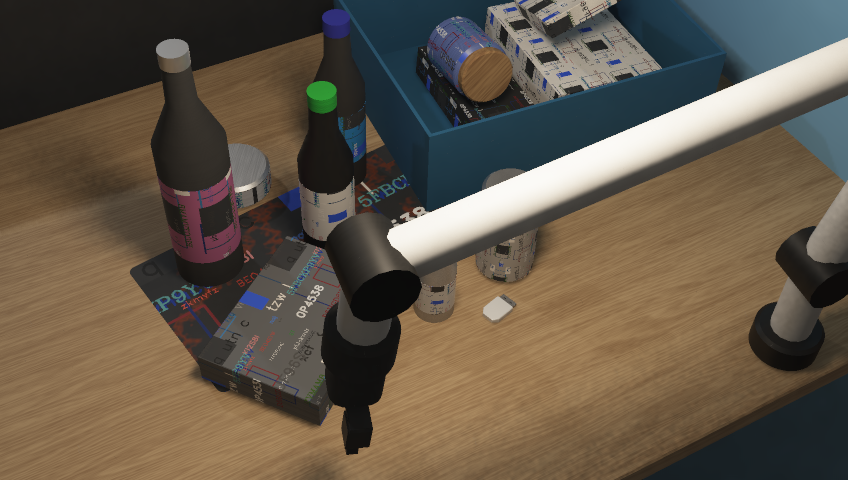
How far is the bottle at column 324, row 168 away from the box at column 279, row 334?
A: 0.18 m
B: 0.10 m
A: 0.18 m
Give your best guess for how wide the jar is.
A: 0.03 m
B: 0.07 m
B: 0.07 m
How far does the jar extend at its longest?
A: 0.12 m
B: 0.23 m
A: 0.12 m
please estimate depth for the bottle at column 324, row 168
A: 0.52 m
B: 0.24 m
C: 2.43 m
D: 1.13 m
D: 1.13 m
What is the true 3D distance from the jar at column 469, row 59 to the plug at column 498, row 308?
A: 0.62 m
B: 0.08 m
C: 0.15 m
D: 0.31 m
D: 0.31 m
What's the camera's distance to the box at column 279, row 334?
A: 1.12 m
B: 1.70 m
A: 1.12 m
